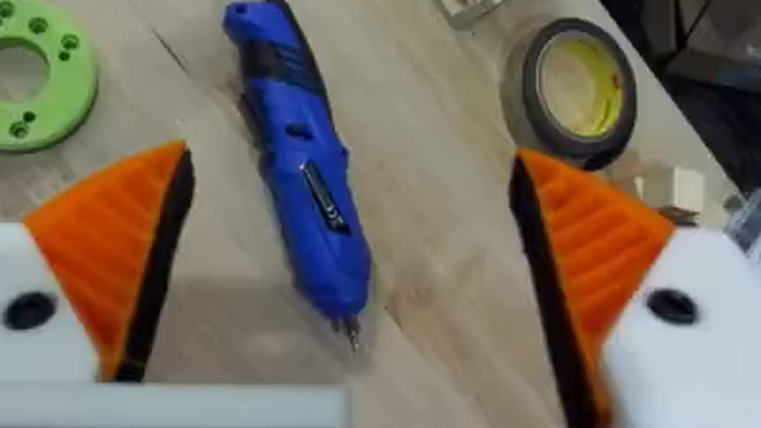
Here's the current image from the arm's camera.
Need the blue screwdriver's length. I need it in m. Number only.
0.227
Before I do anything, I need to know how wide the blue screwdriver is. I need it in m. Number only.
0.053
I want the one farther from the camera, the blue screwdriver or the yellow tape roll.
yellow tape roll
